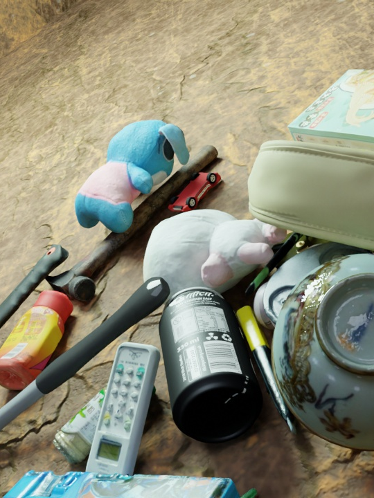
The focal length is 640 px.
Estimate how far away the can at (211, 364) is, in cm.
60.2
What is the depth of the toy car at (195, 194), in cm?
92.7
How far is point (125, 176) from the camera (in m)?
0.897
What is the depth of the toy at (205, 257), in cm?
70.4
